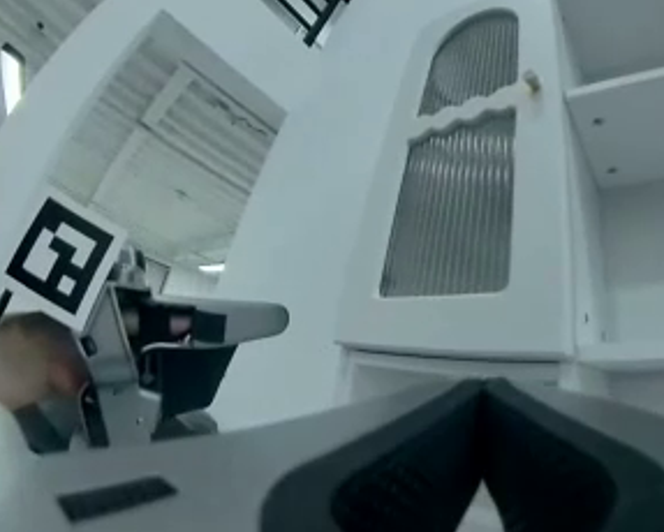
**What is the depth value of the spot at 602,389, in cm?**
Approximately 34.7 cm.

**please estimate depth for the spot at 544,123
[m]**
Approximately 0.328 m.

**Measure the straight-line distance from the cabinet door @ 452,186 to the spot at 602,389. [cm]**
I get 33.3 cm.

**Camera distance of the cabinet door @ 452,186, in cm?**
The cabinet door @ 452,186 sits about 41.3 cm away.

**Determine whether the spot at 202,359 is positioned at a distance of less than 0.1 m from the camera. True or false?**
false

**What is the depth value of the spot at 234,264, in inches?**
60.6 in or so.

